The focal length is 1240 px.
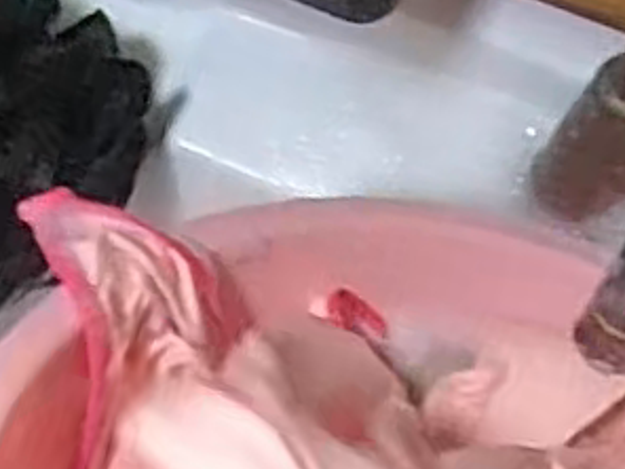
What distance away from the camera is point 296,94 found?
62.5 cm

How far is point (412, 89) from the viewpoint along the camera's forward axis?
2.028ft

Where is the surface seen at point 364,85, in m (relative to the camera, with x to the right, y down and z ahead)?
(0.026, -0.074, 0.622)

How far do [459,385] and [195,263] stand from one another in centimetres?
13.7

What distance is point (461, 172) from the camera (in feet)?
2.011

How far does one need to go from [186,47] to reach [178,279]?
162 mm

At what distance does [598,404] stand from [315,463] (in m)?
0.272

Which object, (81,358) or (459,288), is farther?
(459,288)

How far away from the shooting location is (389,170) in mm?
624

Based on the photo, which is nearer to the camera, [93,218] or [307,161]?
[93,218]

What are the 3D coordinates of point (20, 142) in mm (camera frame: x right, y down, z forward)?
(-132, -41, 553)

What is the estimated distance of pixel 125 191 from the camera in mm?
632

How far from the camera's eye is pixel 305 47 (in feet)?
2.038

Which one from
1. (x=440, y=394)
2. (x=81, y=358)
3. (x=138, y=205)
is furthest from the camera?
(x=138, y=205)

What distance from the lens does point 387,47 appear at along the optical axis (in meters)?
0.618

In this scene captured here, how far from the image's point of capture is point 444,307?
596 mm

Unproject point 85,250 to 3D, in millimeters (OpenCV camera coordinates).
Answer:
(-92, 6, 499)

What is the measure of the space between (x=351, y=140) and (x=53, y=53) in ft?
0.516

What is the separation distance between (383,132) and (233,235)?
9.6 cm

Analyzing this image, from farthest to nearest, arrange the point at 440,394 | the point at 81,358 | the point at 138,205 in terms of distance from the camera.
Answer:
the point at 138,205, the point at 440,394, the point at 81,358

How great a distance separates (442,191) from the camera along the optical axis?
618mm

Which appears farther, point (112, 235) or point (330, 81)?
point (330, 81)

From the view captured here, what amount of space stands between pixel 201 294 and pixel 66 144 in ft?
0.337
